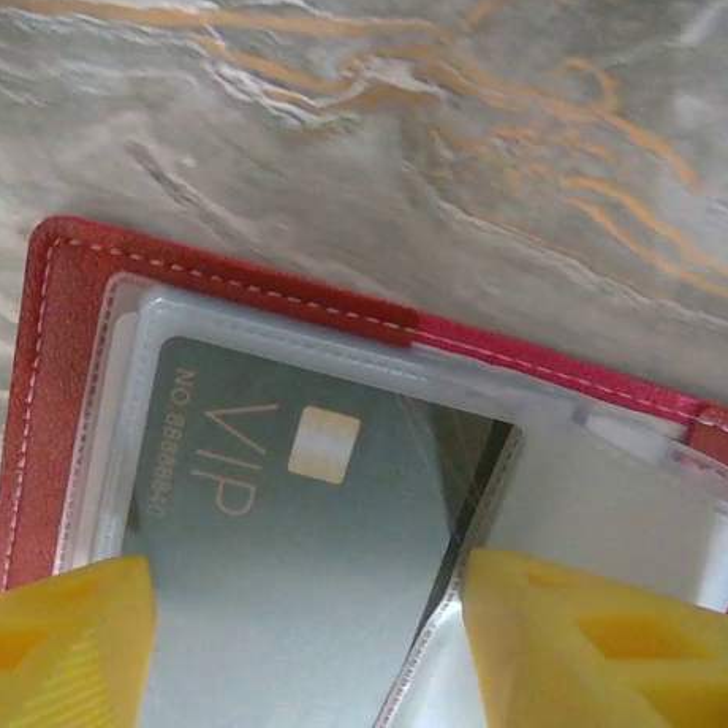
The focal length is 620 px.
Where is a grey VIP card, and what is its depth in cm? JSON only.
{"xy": [306, 499], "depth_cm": 9.2}
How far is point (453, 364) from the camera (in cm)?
9.0
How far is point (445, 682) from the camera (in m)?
0.10
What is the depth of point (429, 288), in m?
0.09
